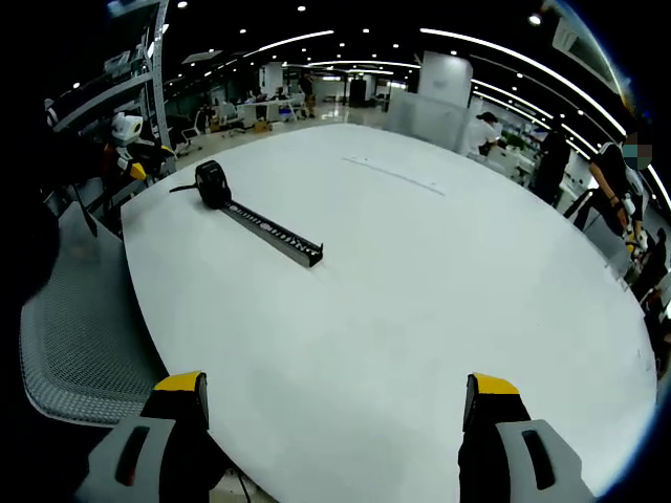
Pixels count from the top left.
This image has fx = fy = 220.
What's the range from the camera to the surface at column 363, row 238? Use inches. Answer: Approximately 11.9 inches.
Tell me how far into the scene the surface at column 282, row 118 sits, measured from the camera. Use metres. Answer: 3.807 metres or so.
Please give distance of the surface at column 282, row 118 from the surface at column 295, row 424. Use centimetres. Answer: It comes to 500.9 centimetres.
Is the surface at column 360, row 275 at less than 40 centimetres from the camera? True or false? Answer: true
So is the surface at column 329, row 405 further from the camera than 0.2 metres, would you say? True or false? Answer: false
